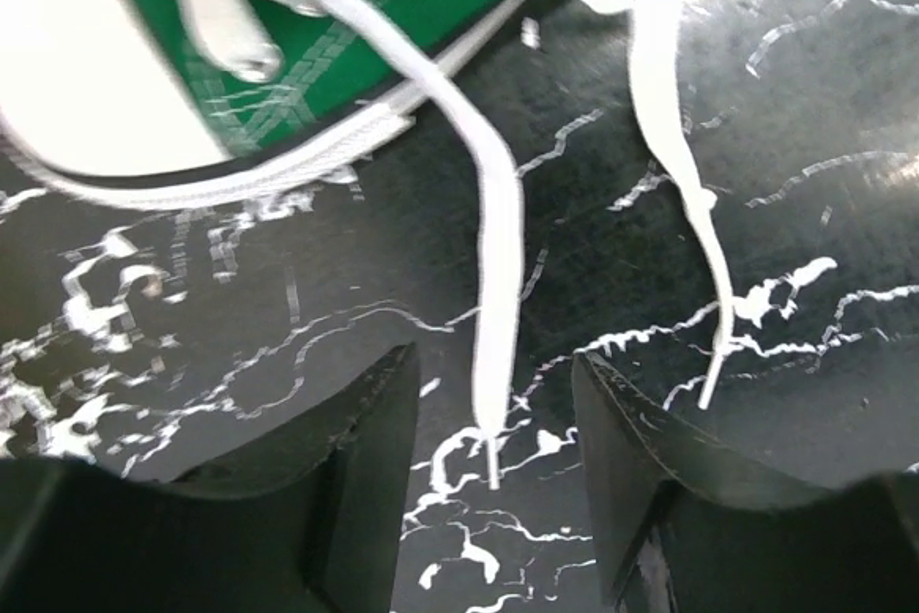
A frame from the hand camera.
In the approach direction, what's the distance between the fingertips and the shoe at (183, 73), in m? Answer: ~0.031 meters
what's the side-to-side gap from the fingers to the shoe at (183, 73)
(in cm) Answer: left 6.5 centimeters
